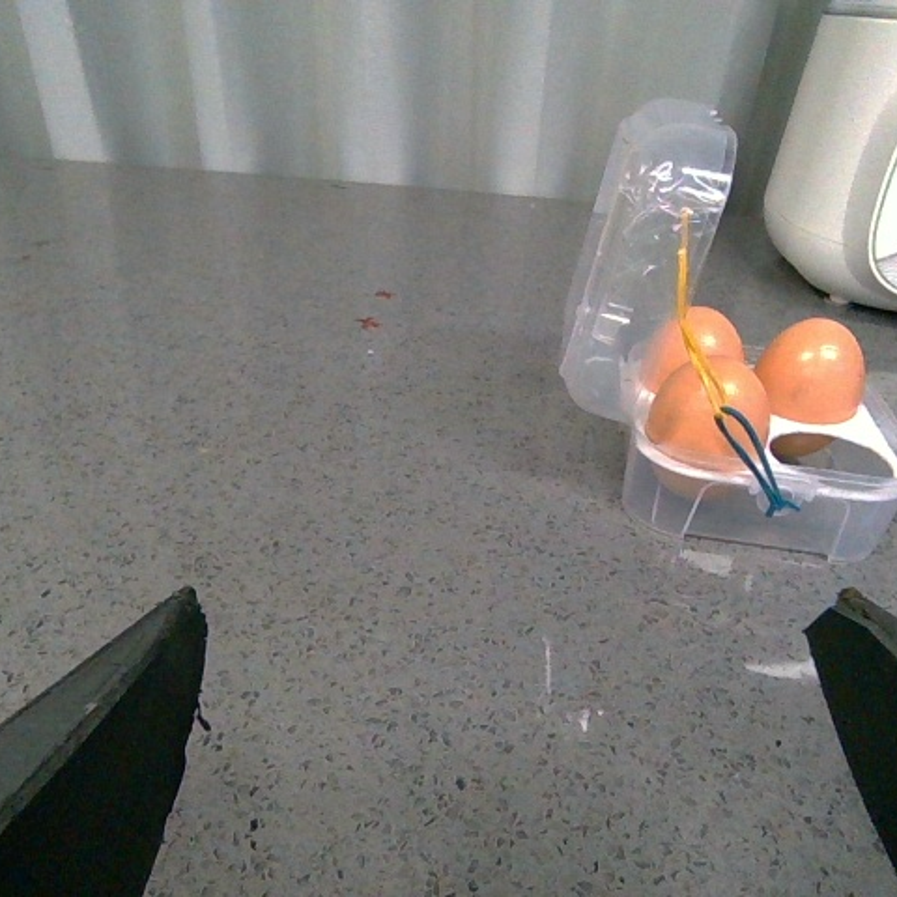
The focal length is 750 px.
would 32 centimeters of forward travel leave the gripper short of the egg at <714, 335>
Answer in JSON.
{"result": false}
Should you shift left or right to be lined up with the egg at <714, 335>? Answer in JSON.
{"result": "right"}
